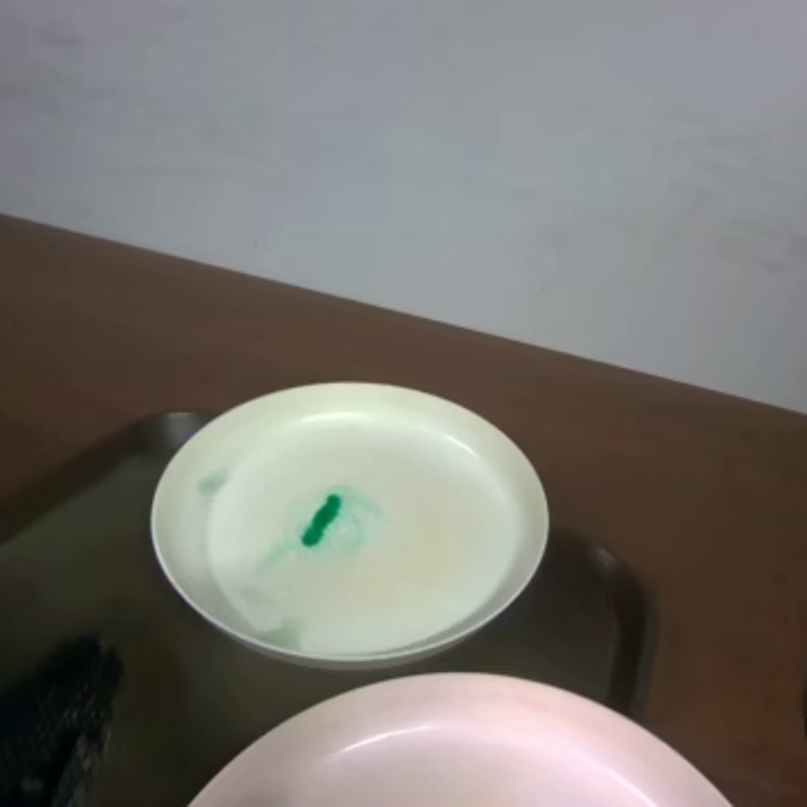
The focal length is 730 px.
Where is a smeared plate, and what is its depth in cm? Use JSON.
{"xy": [350, 501], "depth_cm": 39.6}
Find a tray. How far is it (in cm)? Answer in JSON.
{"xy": [70, 581], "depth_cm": 31.9}
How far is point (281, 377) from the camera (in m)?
0.514
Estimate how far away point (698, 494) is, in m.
0.464
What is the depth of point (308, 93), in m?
0.600
